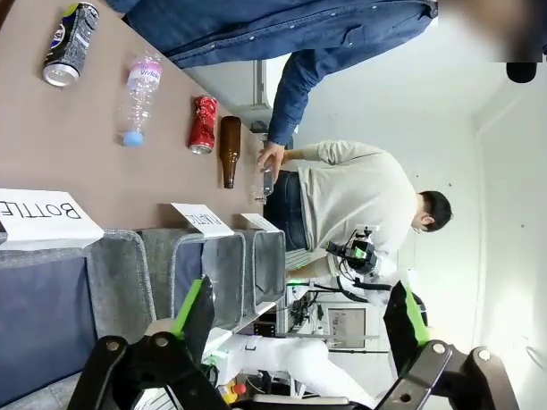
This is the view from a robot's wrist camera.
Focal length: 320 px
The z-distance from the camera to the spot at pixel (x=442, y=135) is 3.212 m.
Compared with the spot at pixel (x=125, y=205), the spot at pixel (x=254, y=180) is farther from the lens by 0.594 m.
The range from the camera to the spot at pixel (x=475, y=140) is 3.044 m.
